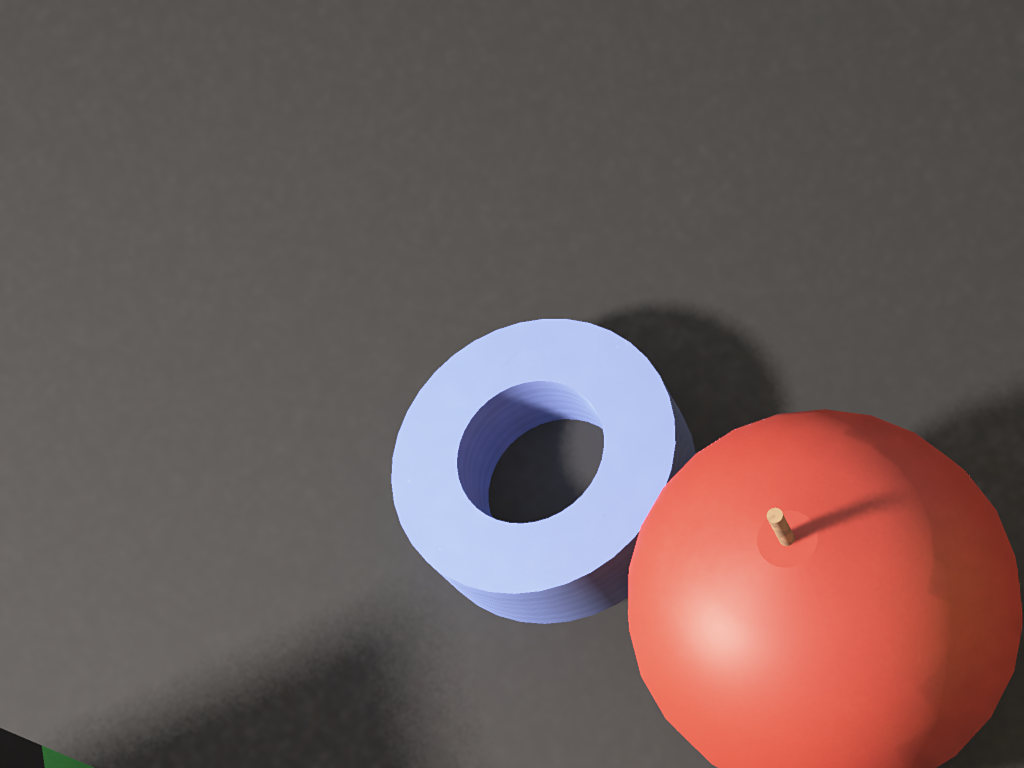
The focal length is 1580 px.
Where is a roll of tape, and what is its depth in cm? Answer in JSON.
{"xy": [489, 419], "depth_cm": 33.8}
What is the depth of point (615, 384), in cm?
32.4
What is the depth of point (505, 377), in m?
0.334
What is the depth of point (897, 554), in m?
0.247
